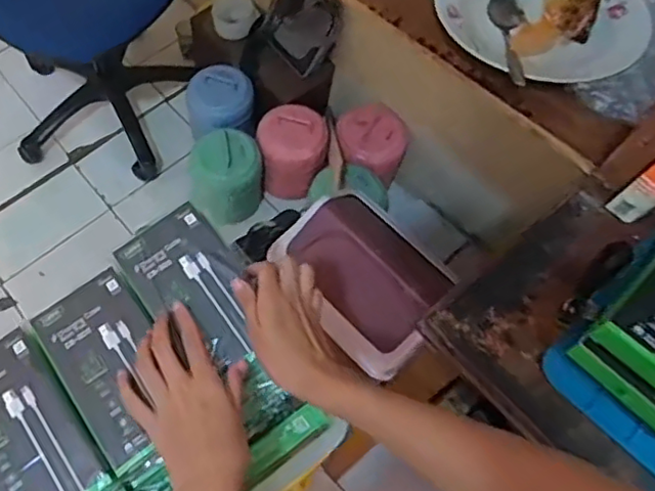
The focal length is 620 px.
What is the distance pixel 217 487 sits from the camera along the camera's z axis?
0.441 m

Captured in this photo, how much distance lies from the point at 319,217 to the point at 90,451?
576 mm

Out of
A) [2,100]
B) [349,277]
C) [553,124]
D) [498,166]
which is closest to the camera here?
[553,124]

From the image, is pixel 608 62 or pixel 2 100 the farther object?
pixel 2 100

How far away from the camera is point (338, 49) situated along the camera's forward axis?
4.407ft

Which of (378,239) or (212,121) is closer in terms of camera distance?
(378,239)

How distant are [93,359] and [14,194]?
1.032m

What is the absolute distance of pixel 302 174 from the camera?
4.395 feet

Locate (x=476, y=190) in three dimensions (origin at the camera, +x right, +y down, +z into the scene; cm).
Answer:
(30.2, -12.4, 138.8)

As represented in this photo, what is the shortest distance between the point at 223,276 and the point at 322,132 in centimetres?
77.4

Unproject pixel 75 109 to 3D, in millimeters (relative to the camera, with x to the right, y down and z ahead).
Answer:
(-595, -319, 1361)

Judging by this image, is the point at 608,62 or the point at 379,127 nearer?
the point at 608,62

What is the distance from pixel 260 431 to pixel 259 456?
0.024 m

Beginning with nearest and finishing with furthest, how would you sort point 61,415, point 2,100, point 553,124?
point 61,415, point 553,124, point 2,100

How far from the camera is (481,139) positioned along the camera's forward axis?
4.099 ft

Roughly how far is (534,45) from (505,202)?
692 millimetres

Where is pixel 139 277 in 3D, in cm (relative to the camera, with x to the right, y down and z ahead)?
(-17.3, 2.9, 55.8)

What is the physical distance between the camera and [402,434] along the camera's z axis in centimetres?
46.8

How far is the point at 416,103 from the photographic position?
4.216 ft

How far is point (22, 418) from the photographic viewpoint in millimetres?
501

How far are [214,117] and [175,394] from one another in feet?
3.139

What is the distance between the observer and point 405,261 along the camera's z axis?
101.6cm

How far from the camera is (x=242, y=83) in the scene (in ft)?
4.359
